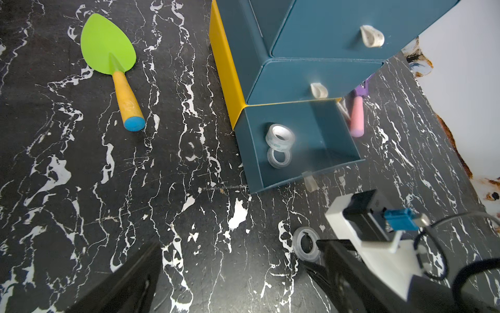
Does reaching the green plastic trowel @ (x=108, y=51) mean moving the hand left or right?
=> Pretty sure it's left.
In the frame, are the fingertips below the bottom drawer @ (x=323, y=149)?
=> Yes.
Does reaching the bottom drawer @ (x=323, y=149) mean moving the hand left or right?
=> Pretty sure it's right.
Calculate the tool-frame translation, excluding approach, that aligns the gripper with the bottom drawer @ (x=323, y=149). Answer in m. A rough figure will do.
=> The gripper should go 0.16 m right and 0.06 m down.
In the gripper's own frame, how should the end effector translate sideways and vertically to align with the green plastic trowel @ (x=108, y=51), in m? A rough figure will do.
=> Go 0.22 m left and 0.10 m up.
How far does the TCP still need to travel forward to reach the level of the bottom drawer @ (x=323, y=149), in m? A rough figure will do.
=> Approximately 0.25 m.
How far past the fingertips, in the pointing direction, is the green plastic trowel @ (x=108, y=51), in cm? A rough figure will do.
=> Around 26 cm to go.
